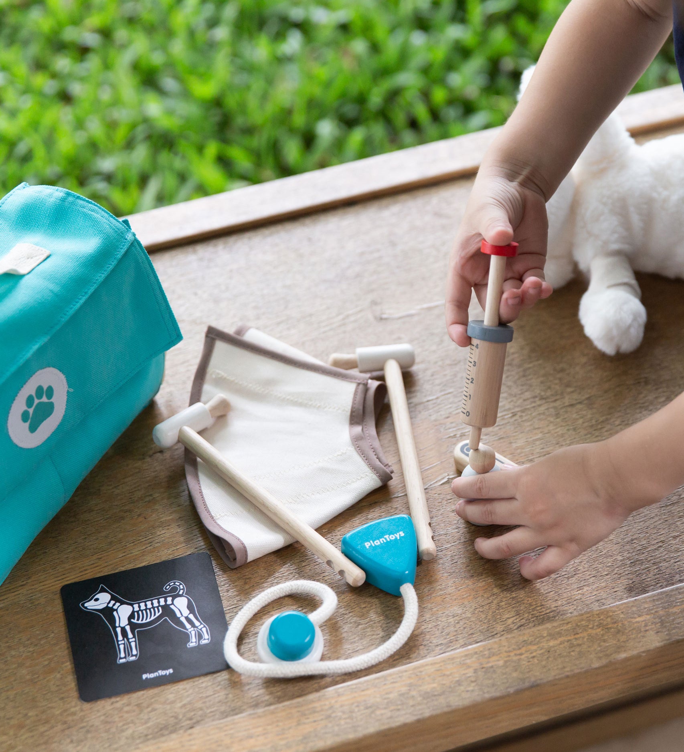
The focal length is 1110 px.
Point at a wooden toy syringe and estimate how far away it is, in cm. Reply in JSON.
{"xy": [485, 360], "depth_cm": 68.1}
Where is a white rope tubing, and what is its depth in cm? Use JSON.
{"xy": [318, 620], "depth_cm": 65.7}
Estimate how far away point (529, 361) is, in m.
0.827
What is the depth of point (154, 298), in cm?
75.4
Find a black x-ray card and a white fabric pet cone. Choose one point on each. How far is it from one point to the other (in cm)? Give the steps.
Black x-ray card: pixel (145, 625), depth: about 67.8 cm
White fabric pet cone: pixel (282, 439), depth: about 77.1 cm
Gap in the image plane: about 13.4 cm
Depth gap = 77.1 - 67.8 = 9.3 cm
Distance = sqrt(gap in the image plane^2 + depth gap^2) = sqrt(13.4^2 + 9.3^2) = 16.3 cm
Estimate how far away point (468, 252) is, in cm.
74.5
